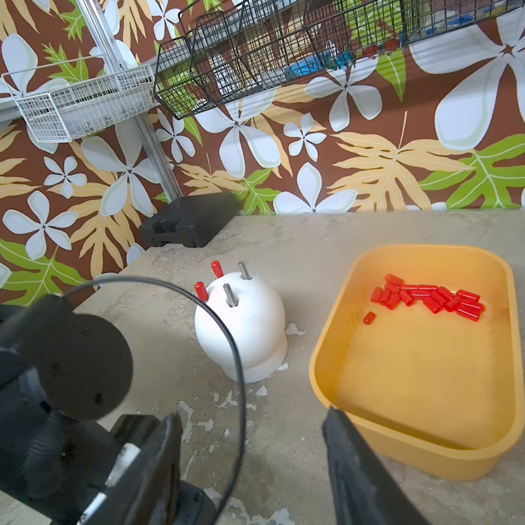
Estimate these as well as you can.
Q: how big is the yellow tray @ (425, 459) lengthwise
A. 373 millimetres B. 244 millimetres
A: B
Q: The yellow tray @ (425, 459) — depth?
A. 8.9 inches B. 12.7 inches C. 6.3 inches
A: A
